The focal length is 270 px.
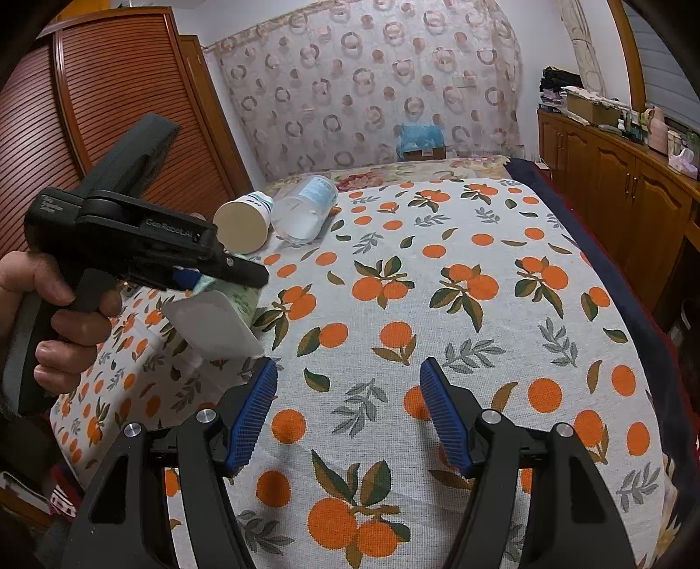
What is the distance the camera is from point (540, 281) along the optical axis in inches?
6.59

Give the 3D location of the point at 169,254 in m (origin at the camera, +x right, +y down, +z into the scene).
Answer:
(-0.096, -0.022, 0.120)

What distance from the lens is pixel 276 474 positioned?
118mm

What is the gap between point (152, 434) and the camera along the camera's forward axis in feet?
0.199

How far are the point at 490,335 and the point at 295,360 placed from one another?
12.8 cm

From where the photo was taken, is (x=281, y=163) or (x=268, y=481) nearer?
(x=268, y=481)

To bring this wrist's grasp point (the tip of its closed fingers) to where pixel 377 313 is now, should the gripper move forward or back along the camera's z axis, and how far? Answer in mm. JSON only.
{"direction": "forward", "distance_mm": 61}

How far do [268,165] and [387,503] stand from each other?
2.529m

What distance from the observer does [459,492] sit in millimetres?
91

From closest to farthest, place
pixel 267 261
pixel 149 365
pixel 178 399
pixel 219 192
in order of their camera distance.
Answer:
pixel 178 399 → pixel 149 365 → pixel 267 261 → pixel 219 192

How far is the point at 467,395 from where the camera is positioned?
0.082m

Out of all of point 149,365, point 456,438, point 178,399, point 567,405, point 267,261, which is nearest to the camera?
point 456,438

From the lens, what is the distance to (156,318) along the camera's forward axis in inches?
10.73

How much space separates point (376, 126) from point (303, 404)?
2.148 meters

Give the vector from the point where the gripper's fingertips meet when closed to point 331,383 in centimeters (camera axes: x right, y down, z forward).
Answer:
(-1.1, 1.7, 2.8)

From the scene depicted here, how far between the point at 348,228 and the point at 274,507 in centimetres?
27.0

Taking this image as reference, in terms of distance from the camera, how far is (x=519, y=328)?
0.146m

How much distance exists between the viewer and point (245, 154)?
6.822ft

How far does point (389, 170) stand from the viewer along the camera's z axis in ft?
4.085

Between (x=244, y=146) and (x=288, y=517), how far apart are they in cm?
258.3

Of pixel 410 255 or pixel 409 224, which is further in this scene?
pixel 409 224

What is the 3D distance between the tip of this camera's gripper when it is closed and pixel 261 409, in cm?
5.1

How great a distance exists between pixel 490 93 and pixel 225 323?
219.0cm

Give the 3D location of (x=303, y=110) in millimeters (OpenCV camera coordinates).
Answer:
(-361, -1481, 1772)

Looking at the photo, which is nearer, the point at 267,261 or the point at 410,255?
the point at 410,255

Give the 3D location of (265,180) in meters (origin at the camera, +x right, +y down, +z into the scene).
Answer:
(-0.766, -1.067, 2.259)

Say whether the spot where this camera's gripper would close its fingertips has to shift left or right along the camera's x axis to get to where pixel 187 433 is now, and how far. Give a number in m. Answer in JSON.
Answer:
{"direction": "left", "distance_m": 0.048}
